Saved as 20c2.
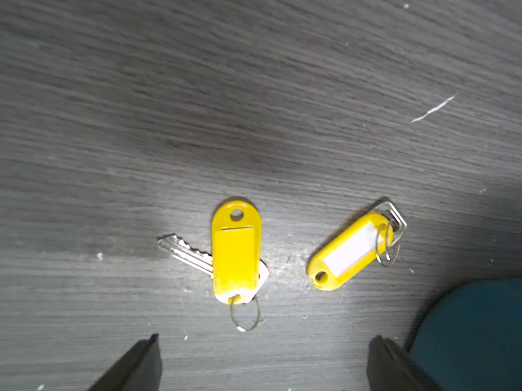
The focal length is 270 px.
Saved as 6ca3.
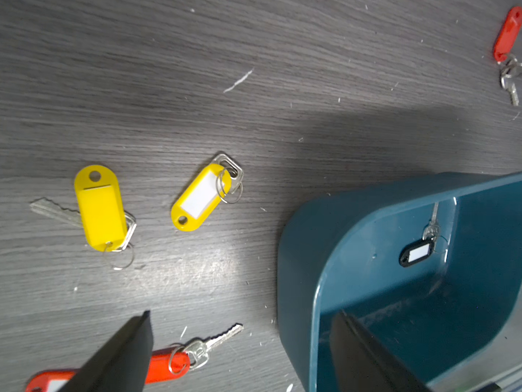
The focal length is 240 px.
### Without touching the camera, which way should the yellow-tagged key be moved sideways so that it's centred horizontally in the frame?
right

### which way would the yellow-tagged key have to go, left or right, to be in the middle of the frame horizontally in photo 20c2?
left

